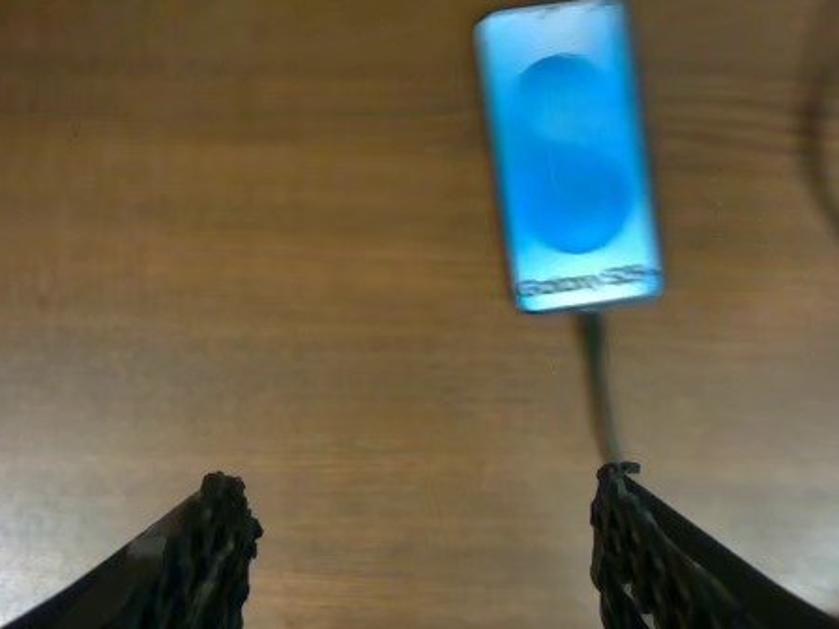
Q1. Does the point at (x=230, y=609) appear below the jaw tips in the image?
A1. Yes.

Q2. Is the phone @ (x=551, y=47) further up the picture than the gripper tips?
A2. Yes.

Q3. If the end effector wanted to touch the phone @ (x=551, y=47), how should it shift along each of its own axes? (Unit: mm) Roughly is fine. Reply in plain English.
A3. Move 64 millimetres right, 48 millimetres up and 267 millimetres forward.

